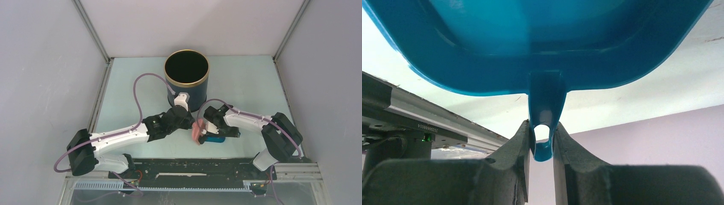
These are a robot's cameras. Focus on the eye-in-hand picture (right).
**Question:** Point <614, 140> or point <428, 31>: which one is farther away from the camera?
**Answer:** Looks like point <614, 140>.

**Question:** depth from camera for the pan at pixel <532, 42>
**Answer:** About 0.103 meters from the camera.

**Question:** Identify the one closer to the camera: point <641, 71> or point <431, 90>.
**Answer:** Should be point <641, 71>.

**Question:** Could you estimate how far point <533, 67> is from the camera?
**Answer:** I'd say 0.099 meters.

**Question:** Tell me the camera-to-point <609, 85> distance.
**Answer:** 0.095 meters from the camera.

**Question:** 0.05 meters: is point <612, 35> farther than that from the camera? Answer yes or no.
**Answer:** yes

